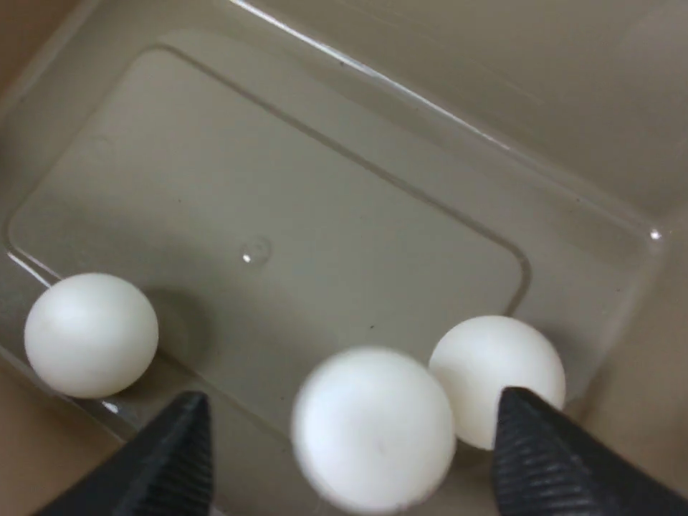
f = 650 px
camera-to-spot at pixel (459, 170) distance ... 9.8 inches
distance the spot at pixel (137, 165) to the spot at pixel (196, 46) ... 2.2 inches
more distant of the spot at pixel (54, 82) / the spot at pixel (485, 347) ... the spot at pixel (54, 82)
the spot at pixel (23, 131) ↔ the spot at pixel (485, 347) distance ... 7.9 inches
the spot at pixel (196, 46) camera depth ... 10.7 inches
the spot at pixel (137, 165) camera distance ... 10.1 inches
